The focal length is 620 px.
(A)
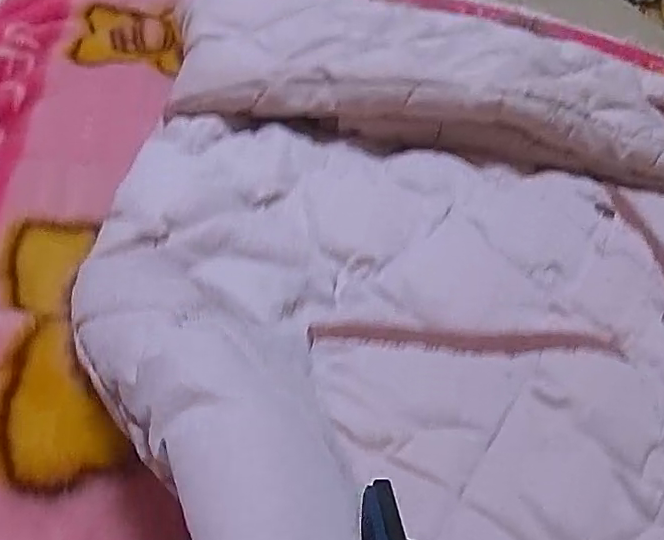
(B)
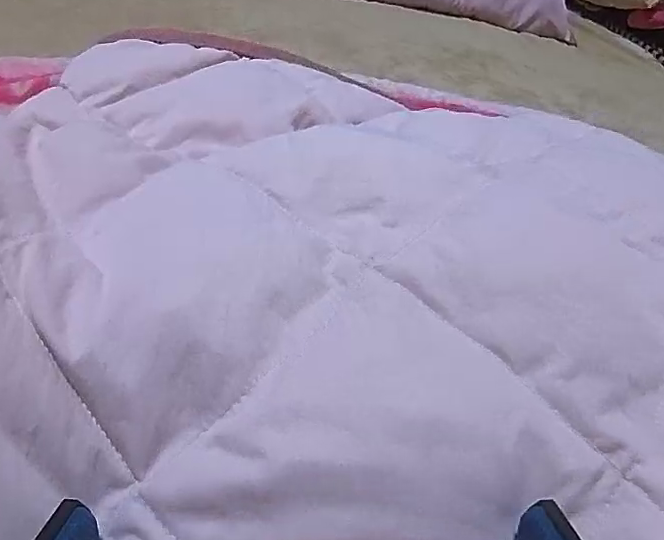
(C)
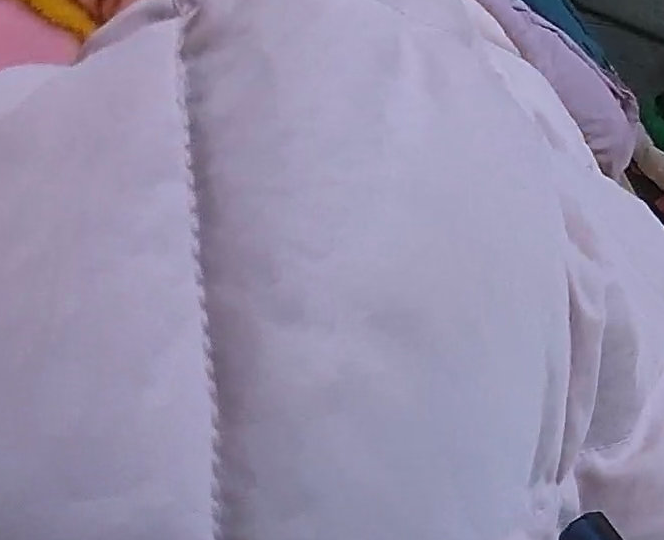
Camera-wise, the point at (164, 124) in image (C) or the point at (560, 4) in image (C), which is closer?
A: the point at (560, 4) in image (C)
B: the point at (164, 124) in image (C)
B
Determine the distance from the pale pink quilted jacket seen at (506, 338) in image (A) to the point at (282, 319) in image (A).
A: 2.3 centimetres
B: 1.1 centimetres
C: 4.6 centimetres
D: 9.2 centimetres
D
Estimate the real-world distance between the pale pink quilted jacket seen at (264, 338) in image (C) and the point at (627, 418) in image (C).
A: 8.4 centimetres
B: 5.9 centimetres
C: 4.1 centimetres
A
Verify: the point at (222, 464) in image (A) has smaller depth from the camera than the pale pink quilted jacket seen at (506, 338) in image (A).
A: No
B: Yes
B
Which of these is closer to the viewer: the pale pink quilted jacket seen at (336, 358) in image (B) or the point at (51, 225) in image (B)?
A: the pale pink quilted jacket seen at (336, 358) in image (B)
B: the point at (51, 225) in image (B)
A
